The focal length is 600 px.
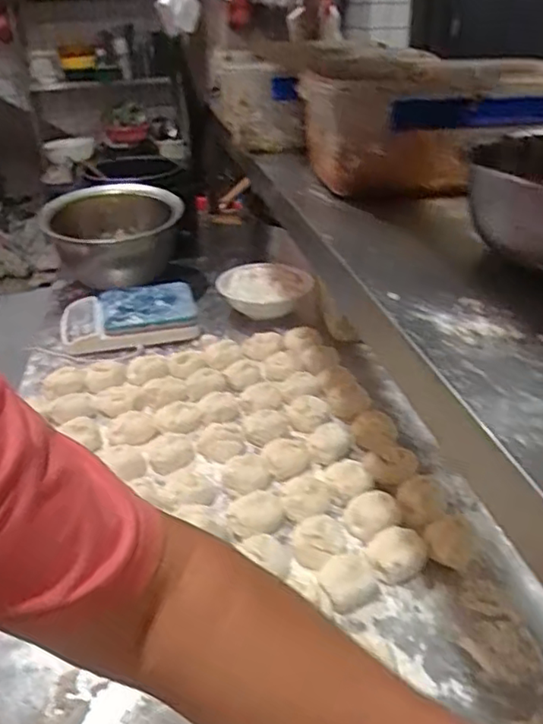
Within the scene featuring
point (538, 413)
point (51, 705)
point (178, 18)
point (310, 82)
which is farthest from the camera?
point (178, 18)

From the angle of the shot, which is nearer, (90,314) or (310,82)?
(310,82)

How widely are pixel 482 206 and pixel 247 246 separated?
797 millimetres

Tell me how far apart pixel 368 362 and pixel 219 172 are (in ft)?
2.249

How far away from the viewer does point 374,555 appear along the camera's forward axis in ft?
1.833

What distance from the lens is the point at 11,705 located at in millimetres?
472

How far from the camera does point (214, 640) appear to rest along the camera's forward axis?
0.300m

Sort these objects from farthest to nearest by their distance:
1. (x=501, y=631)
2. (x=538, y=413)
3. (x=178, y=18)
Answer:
(x=178, y=18)
(x=501, y=631)
(x=538, y=413)

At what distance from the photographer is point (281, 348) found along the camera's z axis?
88.5 centimetres

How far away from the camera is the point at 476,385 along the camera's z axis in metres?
0.327

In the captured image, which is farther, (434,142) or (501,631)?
(434,142)

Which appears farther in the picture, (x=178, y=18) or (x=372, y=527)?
(x=178, y=18)

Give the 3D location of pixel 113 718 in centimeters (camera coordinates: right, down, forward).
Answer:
(-12.1, 27.4, 46.4)

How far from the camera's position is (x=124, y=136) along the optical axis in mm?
2249

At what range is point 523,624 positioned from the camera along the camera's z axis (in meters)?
0.525

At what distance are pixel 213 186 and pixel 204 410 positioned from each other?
30.84 inches

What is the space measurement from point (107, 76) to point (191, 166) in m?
0.760

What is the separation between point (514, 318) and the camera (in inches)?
15.15

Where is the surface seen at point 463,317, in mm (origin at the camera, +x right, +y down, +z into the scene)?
(126, -29, 392)

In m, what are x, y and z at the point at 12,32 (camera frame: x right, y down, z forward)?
(-0.883, -1.125, 2.058)

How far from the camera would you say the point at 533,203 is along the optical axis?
0.392 meters

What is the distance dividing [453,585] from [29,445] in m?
0.447

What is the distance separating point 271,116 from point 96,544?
2.124 feet
